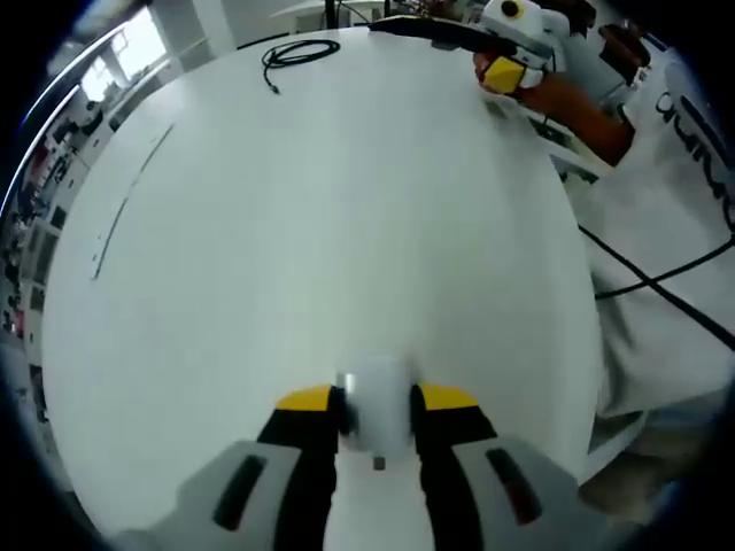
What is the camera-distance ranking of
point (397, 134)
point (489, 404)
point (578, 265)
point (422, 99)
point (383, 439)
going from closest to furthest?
point (383, 439) < point (489, 404) < point (578, 265) < point (397, 134) < point (422, 99)

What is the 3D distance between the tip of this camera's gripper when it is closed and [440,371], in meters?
0.05

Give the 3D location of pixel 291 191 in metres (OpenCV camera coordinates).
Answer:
(-0.067, -0.069, 0.185)

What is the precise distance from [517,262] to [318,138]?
210 millimetres

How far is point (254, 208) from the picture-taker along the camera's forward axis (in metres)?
0.18

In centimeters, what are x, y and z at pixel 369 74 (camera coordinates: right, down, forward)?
(-0.5, -29.0, 26.0)

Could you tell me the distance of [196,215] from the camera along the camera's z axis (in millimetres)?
182

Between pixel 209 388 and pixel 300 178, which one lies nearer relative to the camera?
pixel 209 388

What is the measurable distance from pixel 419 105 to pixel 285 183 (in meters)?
0.18

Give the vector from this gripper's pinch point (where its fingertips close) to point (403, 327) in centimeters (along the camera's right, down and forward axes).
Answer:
(2.2, -1.8, 2.3)

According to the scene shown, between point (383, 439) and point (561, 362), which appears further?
point (561, 362)

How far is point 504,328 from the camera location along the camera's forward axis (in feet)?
0.47

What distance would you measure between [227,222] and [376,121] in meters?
0.17

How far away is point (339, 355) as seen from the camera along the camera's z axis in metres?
0.14

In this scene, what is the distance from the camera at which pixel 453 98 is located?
9.28 inches

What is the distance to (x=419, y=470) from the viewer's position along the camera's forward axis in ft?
0.38

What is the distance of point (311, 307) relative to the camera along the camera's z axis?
153 millimetres

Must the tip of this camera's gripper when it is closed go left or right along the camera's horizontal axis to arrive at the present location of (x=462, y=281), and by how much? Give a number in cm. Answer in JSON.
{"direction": "right", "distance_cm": 6.3}

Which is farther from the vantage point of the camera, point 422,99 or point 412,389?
point 422,99

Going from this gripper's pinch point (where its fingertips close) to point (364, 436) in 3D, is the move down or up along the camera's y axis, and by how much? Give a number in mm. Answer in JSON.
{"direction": "down", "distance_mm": 22}

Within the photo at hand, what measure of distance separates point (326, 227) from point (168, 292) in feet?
0.51

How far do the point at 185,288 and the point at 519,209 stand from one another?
29.2 centimetres

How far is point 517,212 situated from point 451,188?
2.41 inches

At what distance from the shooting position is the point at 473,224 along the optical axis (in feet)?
0.56

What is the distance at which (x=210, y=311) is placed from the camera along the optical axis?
0.15 m

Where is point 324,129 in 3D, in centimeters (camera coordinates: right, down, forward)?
(-4.9, -14.9, 21.2)

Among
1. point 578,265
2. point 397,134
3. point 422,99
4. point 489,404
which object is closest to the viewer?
point 489,404
